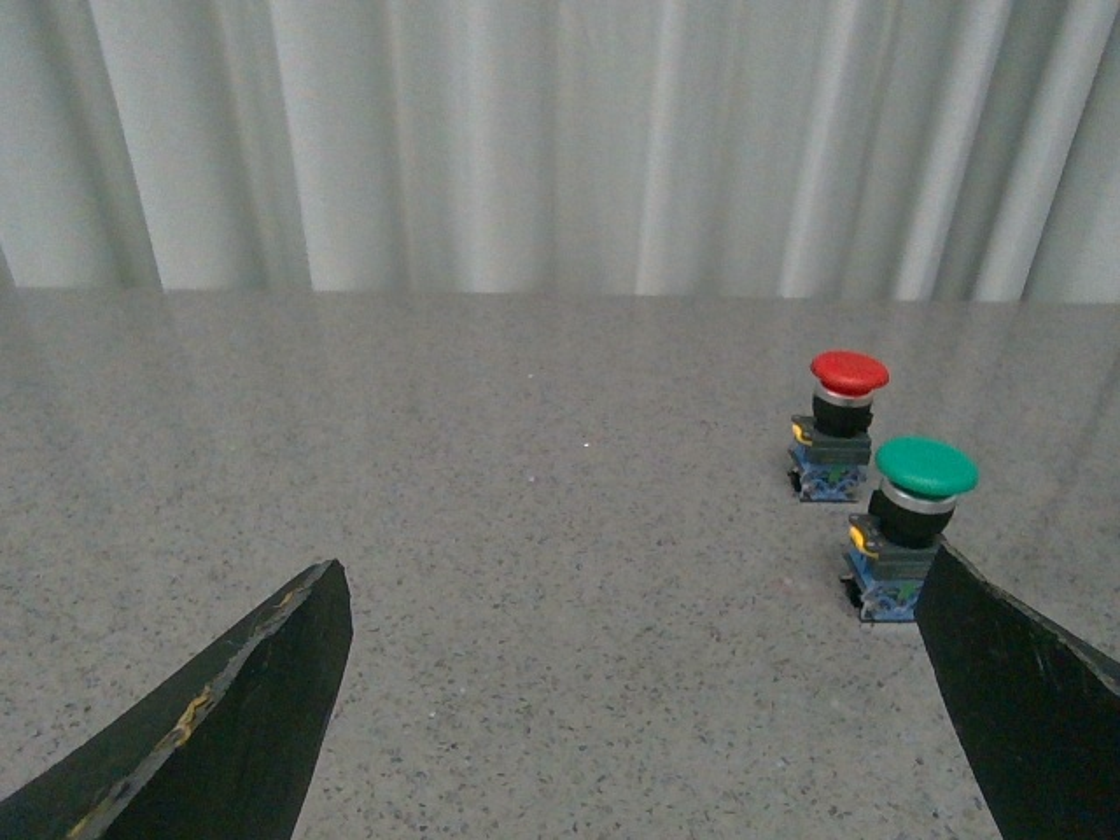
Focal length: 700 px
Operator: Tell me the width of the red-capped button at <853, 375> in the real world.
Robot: 3.6 cm
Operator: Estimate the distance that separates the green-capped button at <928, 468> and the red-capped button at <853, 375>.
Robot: 8.7 cm
